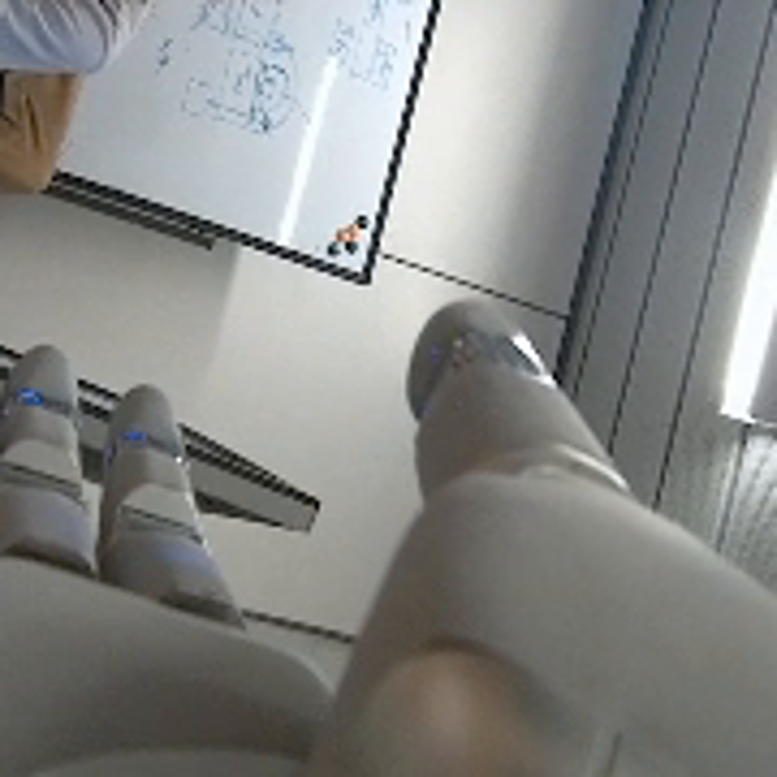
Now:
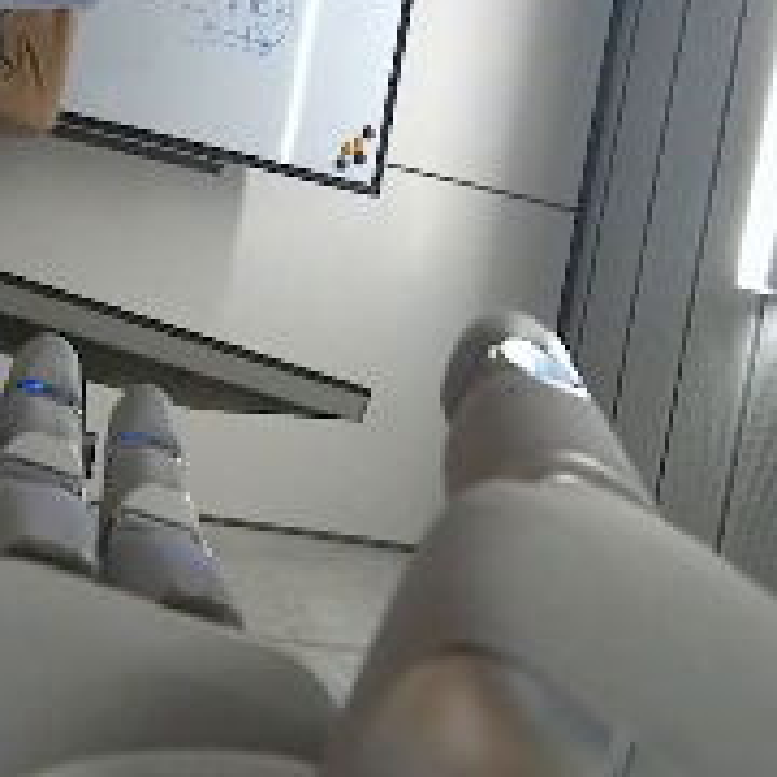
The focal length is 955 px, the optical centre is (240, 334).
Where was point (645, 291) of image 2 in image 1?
[628, 409]
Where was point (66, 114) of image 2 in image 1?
[62, 175]
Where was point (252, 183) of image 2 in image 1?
[243, 261]
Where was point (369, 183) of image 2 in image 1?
[359, 271]
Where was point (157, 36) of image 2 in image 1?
[160, 107]
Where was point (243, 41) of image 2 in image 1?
[245, 120]
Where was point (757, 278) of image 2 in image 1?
[742, 407]
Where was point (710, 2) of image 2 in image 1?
[710, 126]
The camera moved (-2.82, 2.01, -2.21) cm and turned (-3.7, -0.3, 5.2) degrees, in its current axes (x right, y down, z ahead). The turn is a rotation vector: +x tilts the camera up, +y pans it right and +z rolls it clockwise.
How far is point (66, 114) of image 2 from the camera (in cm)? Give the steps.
Same point in image 1: (62, 175)
Lens distortion: small, but non-square pixels can throw off triangulation
Depth ≈ 193.5 cm
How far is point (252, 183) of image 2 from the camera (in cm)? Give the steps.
Same point in image 1: (243, 261)
Lens distortion: small, but non-square pixels can throw off triangulation
Depth ≈ 223.0 cm
